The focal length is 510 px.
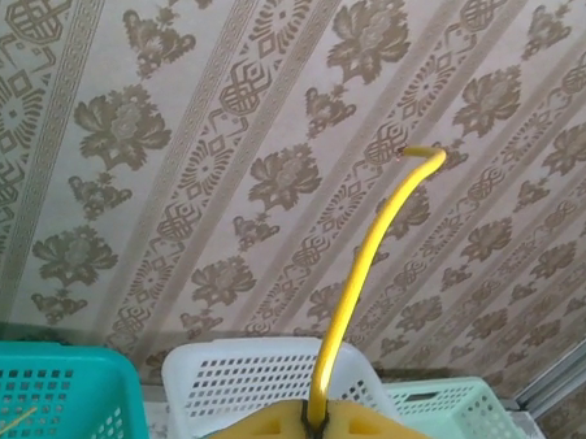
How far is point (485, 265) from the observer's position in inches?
24.49

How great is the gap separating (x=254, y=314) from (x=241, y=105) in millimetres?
255

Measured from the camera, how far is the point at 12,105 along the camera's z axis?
13.60 inches

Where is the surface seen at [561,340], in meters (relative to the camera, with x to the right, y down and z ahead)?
(0.456, 0.206, 0.834)

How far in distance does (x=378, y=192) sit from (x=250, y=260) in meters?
0.142

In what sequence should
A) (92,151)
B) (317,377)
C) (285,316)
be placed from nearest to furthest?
(317,377), (92,151), (285,316)

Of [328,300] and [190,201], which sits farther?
[328,300]

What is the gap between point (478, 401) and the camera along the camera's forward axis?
739mm

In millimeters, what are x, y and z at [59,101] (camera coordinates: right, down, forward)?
(-160, -80, 352)

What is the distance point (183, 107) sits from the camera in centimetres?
37.9

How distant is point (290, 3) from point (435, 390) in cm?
55.0

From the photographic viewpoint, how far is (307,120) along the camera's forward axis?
1.362ft

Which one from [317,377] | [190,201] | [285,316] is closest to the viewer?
[317,377]

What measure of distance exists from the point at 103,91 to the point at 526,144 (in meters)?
0.394

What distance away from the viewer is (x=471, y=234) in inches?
22.51

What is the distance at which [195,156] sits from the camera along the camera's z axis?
0.409 meters

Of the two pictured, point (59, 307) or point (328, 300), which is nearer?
point (59, 307)

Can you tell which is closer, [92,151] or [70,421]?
[92,151]

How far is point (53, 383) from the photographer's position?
1.412ft

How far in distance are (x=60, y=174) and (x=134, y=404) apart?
0.196 meters

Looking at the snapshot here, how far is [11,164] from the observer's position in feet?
1.219

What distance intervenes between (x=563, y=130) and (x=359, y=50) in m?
0.253

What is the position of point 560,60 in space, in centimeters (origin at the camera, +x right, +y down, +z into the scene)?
(23.6, -14.0, 44.4)
